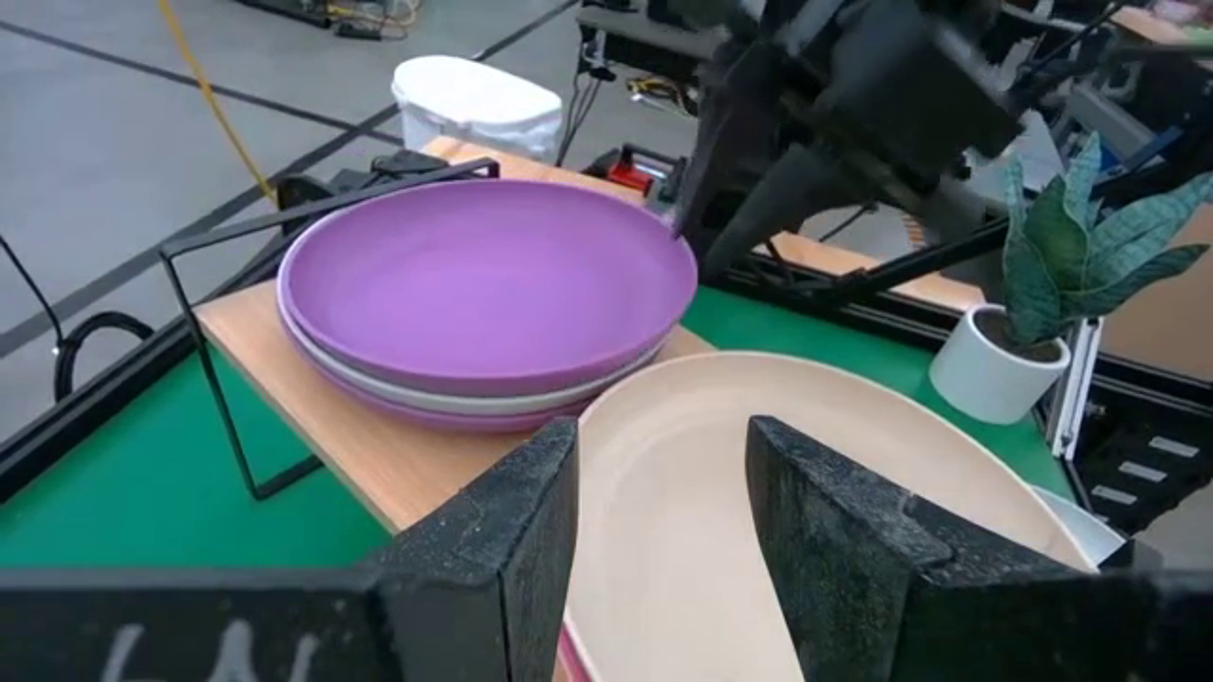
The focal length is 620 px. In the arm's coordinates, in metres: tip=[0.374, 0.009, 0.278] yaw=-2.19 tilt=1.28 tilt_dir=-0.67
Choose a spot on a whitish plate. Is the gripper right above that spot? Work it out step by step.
Whitish plate: at (474, 404)
Going straight down, the gripper lands: below the picture
Error right in the picture ≈ -0.049 m
Error up in the picture ≈ 0.103 m
Picture right, in the arm's axes = (cos(yaw), sin(yaw)) = (cos(-2.19), sin(-2.19)) = (-0.580, -0.814)
Picture up, in the arm's axes = (-sin(yaw), cos(yaw)) = (0.814, -0.580)
Move = error right · picture right + error up · picture up = -0.049 · (-0.580, -0.814) + 0.103 · (0.814, -0.580) = (0.112, -0.020) m
Target = tip + move = (0.374, 0.009) + (0.112, -0.020) = (0.486, -0.011) m
Distance to move = √(0.112² + (-0.020)²) = 0.114 m
Lined up (within 0.02 m)? 0.114 ≥ 0.02, so no
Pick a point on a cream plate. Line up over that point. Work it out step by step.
Cream plate: at (683, 474)
Going straight down, the gripper lands: below the picture
Error right in the picture ≈ 0.041 m
Error up in the picture ≈ 0.102 m
Picture right, in the arm's axes = (cos(yaw), sin(yaw)) = (cos(-2.19), sin(-2.19)) = (-0.580, -0.814)
Picture up, in the arm's axes = (-sin(yaw), cos(yaw)) = (0.814, -0.580)
Move = error right · picture right + error up · picture up = 0.041 · (-0.580, -0.814) + 0.102 · (0.814, -0.580) = (0.059, -0.093) m
Target = tip + move = (0.374, 0.009) + (0.059, -0.093) = (0.433, -0.084) m
Distance to move = √(0.059² + (-0.093)²) = 0.110 m
Lined up before the move (within 0.02 m)? 0.110 ≥ 0.02, so no
